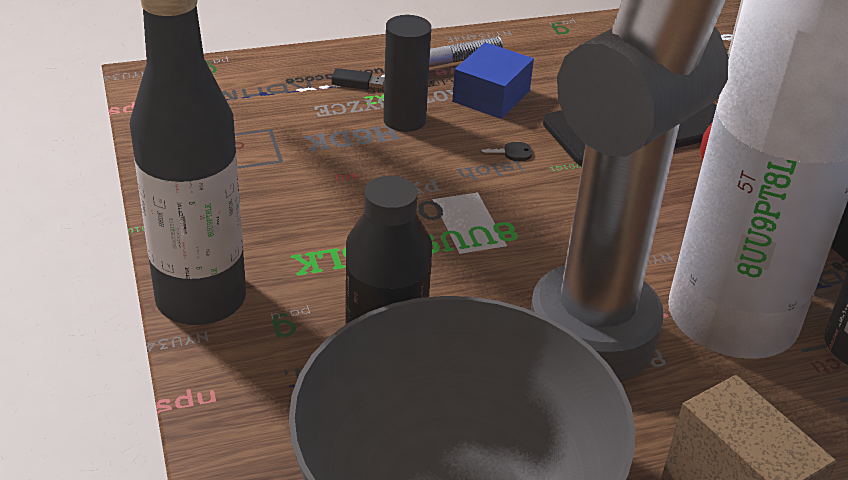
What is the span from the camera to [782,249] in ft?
2.182

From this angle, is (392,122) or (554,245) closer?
(554,245)

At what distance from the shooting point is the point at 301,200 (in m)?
0.830

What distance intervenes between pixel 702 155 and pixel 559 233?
136 millimetres

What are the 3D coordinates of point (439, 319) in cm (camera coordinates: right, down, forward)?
(0.9, 4.7, 66.1)

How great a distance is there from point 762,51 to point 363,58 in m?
0.457

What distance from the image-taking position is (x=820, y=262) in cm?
68.7

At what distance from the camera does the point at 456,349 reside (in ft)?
2.188

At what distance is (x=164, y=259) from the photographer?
69.3 cm

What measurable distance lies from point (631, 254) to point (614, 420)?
4.01 inches

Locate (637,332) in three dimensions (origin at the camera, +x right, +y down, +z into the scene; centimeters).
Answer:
(13.1, 5.7, 68.7)

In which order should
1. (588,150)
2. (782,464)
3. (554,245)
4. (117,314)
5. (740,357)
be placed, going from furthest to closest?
(117,314)
(554,245)
(740,357)
(588,150)
(782,464)

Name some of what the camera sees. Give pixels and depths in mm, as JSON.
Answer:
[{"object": "block", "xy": [492, 80], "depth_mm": 912}, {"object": "cylinder", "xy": [406, 72], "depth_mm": 870}]

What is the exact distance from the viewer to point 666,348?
2.387 ft

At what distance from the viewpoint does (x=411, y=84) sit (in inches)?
34.55

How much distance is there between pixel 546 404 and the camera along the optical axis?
0.651 m

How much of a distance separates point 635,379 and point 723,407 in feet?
0.467

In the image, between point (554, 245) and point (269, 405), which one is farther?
point (554, 245)
